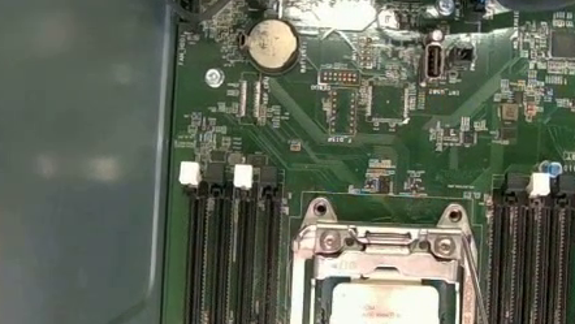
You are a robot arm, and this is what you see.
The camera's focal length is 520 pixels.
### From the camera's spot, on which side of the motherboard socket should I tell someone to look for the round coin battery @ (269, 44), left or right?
left

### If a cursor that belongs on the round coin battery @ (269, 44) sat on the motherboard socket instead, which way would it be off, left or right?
right

